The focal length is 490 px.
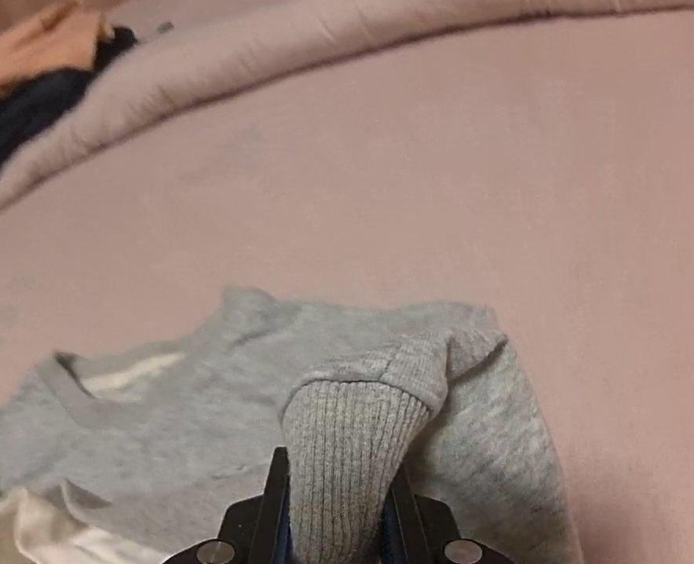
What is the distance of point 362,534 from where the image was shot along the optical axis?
0.296 ft

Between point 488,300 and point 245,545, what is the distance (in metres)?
0.180

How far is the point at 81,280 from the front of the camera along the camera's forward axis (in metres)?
0.378

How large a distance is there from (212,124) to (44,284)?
0.239 meters

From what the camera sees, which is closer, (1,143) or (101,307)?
(101,307)

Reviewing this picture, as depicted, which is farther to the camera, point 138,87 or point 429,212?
point 138,87

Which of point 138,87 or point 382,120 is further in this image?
point 138,87

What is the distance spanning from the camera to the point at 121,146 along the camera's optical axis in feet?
1.849

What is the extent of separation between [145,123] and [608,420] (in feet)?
1.914

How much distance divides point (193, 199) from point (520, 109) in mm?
273

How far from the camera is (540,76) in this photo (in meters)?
0.359

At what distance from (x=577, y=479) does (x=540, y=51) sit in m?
0.379

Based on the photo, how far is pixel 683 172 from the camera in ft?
0.803

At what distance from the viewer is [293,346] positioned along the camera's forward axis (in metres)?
0.236

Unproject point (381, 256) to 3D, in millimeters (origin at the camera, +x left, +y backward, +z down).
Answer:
(-19, -275, -15)

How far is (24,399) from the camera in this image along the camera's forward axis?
291 mm

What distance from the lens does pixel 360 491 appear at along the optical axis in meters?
0.094

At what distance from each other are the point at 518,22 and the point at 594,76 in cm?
14.8

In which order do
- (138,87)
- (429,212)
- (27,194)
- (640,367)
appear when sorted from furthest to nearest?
(27,194) → (138,87) → (429,212) → (640,367)

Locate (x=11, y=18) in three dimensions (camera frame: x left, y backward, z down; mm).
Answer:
(981, -1038, -825)

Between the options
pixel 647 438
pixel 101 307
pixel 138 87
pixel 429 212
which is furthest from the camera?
pixel 138 87

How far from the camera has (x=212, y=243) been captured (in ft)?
1.114

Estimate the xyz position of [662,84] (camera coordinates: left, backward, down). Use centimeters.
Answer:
(-25.2, -30.9, -16.7)
